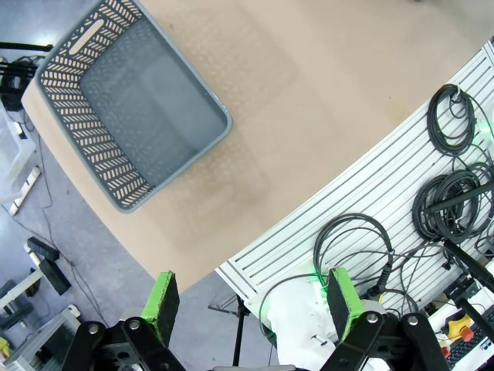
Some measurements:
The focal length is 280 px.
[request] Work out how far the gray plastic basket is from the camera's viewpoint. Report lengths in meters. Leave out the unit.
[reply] 0.481
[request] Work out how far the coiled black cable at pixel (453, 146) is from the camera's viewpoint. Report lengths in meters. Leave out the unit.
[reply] 0.578
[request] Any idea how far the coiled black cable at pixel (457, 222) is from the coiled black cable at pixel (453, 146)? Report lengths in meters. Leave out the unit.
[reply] 0.212
